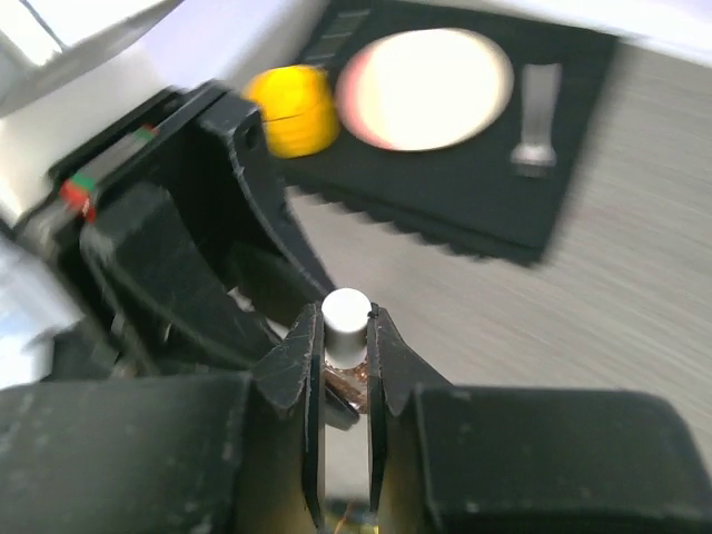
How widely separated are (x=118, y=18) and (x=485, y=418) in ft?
0.34

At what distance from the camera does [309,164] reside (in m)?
0.59

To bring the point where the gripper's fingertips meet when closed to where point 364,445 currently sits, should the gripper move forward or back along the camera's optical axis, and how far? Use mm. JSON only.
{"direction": "forward", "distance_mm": 303}

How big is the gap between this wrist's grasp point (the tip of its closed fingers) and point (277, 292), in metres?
0.03

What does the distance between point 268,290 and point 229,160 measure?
5.3cm

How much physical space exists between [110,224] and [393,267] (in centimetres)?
43.2

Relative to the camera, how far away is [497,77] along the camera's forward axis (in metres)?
0.59

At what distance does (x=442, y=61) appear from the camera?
61.2 cm

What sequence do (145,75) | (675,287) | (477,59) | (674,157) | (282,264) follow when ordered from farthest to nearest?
1. (477,59)
2. (674,157)
3. (675,287)
4. (282,264)
5. (145,75)

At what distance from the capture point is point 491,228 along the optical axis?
1.682 feet

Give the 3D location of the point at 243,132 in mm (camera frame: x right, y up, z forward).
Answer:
(-35, 41, 134)

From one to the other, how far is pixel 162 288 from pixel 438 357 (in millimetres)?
399

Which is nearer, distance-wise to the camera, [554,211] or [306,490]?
[306,490]

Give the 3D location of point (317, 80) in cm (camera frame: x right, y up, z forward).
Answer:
(-5.2, 24.0, 56.1)

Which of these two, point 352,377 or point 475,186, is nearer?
point 352,377

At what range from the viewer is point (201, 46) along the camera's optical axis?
717 mm

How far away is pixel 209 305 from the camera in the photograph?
13.1 cm

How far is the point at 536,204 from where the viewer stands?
51.7 cm

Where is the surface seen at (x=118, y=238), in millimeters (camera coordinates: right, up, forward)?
(-57, 7, 104)

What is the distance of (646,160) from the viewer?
519 millimetres

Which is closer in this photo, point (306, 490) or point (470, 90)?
point (306, 490)

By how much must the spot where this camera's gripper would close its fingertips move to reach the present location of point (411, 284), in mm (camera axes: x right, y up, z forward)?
(65, -3, 364)

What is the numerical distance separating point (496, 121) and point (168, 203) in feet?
1.75

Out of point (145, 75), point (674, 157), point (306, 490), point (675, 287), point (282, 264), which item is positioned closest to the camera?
point (306, 490)

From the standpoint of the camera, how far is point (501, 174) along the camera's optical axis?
0.54 meters

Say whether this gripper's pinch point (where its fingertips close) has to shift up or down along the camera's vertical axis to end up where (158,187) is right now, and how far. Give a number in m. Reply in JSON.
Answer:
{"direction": "up", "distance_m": 0.040}

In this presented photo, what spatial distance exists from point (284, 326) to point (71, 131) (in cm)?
9.9
